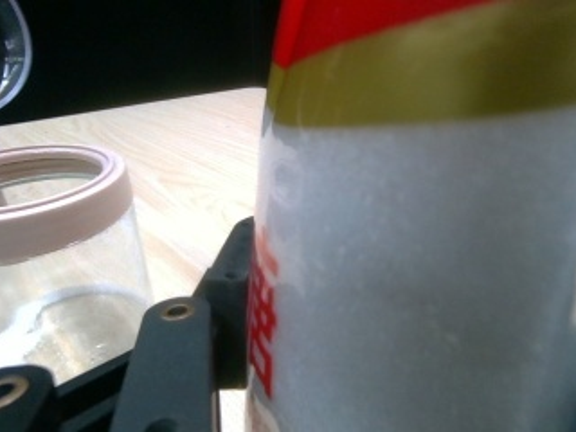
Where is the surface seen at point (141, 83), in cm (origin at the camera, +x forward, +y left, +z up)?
(81.2, 29.5, 26.8)

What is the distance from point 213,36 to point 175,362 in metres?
0.950

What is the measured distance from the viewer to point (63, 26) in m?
0.690

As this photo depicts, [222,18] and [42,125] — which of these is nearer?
[42,125]

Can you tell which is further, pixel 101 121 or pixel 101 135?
pixel 101 121

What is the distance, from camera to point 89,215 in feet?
0.503

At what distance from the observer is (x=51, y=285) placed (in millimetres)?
157

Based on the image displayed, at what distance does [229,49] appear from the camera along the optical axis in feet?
3.091

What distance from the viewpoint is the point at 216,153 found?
1.468 ft

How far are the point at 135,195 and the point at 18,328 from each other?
206mm

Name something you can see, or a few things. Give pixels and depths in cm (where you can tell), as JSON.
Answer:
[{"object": "jar", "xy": [35, 251], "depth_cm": 14.5}, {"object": "pouch", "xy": [431, 224]}]

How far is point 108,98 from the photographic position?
0.773 metres

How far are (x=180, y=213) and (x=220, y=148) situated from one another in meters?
0.155

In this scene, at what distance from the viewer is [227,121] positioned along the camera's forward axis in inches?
21.94

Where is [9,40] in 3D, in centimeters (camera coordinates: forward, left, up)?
(19.7, 13.3, 8.4)

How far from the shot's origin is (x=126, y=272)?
0.182 m

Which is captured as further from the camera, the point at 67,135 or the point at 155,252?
the point at 67,135

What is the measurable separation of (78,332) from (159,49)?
772 mm
